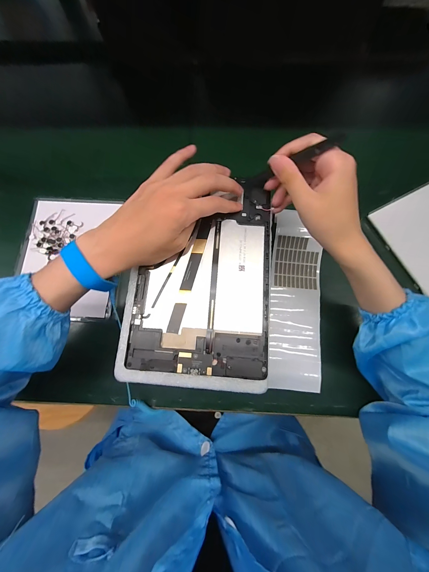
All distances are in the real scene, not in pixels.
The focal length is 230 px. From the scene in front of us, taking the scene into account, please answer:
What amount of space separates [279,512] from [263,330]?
0.174 metres

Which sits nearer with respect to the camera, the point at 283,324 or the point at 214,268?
the point at 214,268

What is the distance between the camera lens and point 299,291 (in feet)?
1.189

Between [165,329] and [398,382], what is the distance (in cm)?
28.8

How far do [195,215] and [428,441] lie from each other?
13.24 inches

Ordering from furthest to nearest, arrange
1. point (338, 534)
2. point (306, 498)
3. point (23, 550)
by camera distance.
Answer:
1. point (306, 498)
2. point (338, 534)
3. point (23, 550)

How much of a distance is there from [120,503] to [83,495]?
0.126 ft

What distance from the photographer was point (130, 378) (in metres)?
0.237

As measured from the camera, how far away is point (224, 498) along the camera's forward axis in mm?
245

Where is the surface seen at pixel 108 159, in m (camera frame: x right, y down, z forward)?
(-0.322, -0.385, 0.686)

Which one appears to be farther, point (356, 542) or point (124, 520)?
point (124, 520)

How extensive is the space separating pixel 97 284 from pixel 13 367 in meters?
0.106

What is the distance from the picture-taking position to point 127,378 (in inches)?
9.34

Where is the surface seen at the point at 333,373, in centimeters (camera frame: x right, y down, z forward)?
(17.4, 12.8, 33.0)

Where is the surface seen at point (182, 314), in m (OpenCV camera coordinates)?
(-0.035, 0.031, 0.250)

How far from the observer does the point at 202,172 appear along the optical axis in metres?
0.234

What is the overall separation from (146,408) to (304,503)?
8.51 inches

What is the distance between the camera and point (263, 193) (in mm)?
277

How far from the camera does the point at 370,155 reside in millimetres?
521

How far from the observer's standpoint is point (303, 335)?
34.5 cm

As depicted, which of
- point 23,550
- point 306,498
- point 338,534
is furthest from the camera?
point 306,498

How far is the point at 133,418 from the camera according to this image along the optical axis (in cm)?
45.3

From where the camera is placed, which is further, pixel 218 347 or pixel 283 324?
pixel 283 324
